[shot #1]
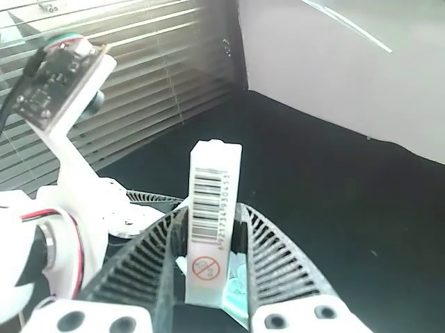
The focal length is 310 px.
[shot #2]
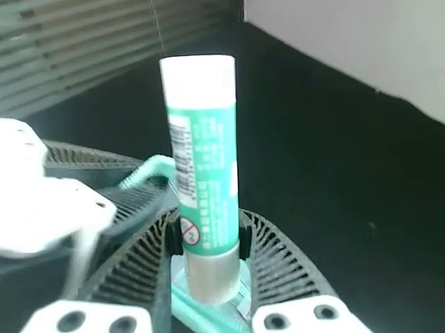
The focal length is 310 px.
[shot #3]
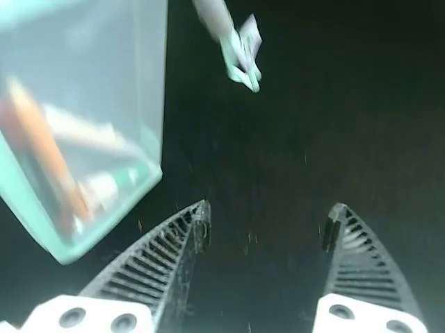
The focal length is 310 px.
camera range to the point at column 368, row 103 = 14.1 in
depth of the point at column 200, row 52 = 14.8 in
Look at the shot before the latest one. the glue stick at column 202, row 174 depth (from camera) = 4.2 in
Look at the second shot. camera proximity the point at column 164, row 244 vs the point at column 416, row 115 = The point at column 164, row 244
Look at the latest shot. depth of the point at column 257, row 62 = 14.6 in
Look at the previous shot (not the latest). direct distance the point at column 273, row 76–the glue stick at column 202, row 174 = 21.0 in
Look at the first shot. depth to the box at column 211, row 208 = 4.7 in
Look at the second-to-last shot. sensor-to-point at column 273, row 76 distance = 23.7 in
